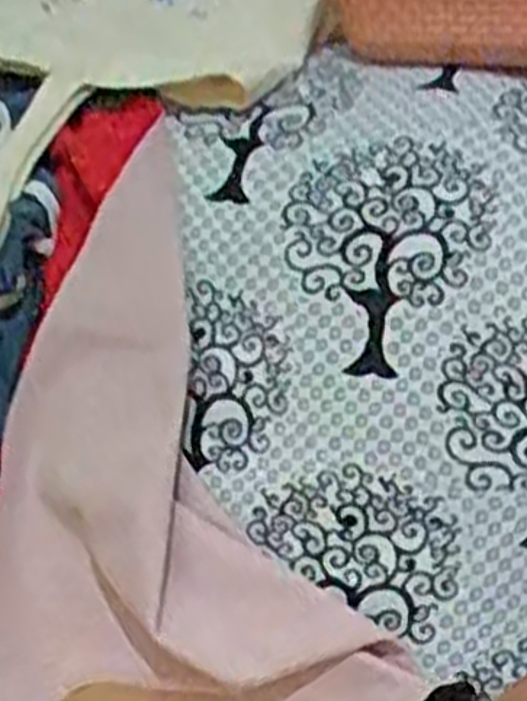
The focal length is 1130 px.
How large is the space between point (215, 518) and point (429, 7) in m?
0.34

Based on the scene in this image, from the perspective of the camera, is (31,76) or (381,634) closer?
(381,634)

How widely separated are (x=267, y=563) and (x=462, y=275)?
0.20 meters

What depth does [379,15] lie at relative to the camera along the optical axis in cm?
73.7

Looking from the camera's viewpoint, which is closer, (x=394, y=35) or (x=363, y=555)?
(x=363, y=555)

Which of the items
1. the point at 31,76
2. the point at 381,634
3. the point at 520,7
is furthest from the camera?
the point at 31,76

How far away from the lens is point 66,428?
68.9cm

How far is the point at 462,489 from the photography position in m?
0.62

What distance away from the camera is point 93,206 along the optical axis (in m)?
0.72

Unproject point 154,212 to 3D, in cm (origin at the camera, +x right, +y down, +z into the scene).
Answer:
(-6.6, -8.3, 72.3)

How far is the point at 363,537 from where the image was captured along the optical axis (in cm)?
63.6

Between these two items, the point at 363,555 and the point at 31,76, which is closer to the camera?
the point at 363,555

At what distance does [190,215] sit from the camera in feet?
2.33

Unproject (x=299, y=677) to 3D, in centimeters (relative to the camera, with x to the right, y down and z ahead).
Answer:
(1.9, 17.6, 59.9)

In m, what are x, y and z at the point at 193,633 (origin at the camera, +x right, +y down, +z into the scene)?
(-0.038, 0.154, 0.611)

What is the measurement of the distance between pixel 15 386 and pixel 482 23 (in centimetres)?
35.9

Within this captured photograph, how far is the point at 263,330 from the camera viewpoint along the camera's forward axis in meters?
0.68

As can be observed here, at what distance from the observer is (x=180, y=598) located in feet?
2.05

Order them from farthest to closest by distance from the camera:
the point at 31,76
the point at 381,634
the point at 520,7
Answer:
the point at 31,76 → the point at 520,7 → the point at 381,634

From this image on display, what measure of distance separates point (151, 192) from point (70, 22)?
0.547ft

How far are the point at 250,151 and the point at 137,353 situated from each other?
5.61 inches

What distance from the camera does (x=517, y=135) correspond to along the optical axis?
26.74 inches

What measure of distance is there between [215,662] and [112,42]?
0.40 m
